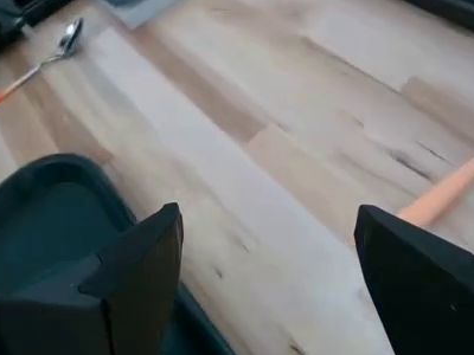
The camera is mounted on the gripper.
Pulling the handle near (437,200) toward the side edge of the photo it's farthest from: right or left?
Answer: left
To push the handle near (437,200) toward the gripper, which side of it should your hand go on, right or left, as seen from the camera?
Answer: right
